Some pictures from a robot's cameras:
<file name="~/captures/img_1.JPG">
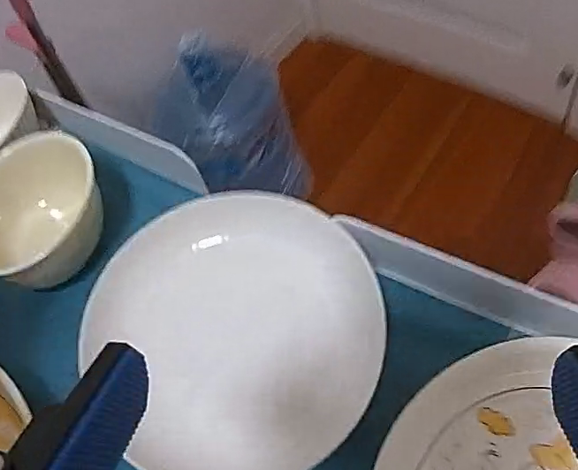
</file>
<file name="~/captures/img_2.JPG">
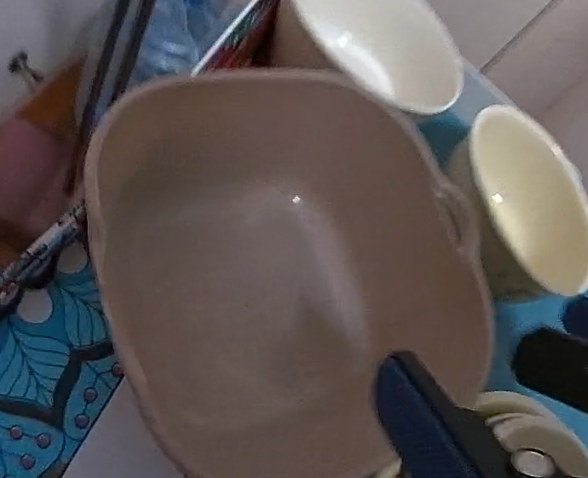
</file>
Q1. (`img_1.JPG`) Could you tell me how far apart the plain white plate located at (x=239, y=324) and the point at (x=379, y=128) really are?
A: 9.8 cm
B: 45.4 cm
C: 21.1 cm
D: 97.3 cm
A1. D

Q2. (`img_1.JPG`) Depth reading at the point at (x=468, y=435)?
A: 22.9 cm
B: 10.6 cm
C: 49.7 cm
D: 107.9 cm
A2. A

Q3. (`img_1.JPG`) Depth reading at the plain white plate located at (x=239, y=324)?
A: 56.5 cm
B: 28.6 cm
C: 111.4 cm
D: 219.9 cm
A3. B

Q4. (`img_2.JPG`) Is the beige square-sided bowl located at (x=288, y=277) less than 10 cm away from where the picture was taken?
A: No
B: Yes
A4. A

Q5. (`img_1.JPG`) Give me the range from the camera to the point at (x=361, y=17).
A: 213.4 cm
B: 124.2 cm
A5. B

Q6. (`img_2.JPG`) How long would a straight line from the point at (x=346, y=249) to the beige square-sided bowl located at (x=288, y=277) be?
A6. 3.2 cm

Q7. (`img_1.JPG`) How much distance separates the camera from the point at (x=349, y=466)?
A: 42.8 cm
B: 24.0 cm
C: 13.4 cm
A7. B

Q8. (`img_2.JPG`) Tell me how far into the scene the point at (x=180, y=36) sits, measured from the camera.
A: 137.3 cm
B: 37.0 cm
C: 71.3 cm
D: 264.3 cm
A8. C

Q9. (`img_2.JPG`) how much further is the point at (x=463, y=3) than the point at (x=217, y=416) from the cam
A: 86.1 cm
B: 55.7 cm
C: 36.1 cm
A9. A

